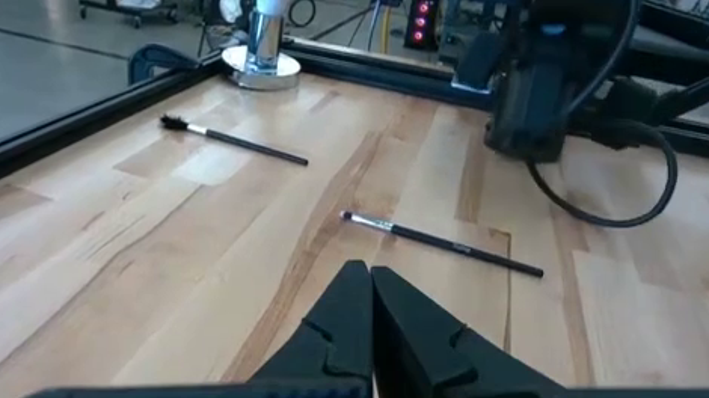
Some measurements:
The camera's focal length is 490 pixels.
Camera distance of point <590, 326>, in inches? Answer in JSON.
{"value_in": 11.6}
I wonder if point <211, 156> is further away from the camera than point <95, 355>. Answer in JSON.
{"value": true}
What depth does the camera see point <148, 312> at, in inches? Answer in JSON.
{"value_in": 9.9}
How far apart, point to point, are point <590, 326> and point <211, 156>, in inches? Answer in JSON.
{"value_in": 12.2}
